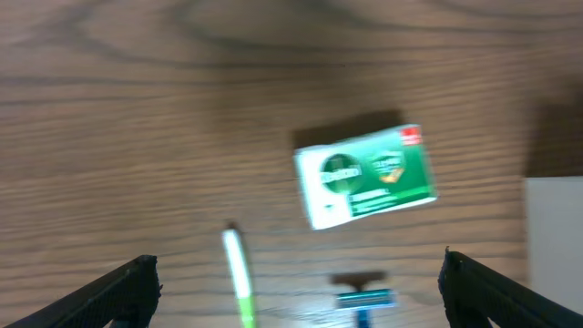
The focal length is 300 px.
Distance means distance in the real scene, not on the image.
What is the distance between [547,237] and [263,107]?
229 mm

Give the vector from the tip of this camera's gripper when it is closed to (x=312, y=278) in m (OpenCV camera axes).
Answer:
(0.015, 0.053, 0.130)

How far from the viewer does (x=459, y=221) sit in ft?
0.749

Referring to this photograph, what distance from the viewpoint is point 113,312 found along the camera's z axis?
0.078 metres

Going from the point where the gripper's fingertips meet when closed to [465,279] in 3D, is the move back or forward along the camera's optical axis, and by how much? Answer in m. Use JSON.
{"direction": "back", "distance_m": 0.019}

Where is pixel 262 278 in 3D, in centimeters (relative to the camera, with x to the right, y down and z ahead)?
(-2.4, 8.6, 22.4)

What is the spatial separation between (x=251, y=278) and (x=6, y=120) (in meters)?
0.223

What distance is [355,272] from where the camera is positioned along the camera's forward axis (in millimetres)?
226

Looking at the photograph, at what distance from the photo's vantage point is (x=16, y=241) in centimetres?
22.2

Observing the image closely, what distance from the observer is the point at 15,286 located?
22.1cm

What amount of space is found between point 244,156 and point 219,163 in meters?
0.020

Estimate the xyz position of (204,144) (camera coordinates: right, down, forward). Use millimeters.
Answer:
(-68, -16, 227)

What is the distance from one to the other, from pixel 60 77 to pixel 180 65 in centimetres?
9.3

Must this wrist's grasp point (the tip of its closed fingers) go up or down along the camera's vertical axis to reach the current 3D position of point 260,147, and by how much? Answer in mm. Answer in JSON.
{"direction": "up", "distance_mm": 47}

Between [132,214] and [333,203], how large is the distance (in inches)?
5.99

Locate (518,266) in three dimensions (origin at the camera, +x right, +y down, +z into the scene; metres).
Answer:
(0.175, 0.079, 0.228)

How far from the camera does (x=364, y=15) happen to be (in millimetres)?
232

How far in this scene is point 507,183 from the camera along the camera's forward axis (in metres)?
0.230

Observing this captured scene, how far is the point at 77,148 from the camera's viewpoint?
0.738 feet

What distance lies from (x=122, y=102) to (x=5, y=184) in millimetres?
108

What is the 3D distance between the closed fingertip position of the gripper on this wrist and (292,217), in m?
0.131

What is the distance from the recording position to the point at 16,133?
224mm
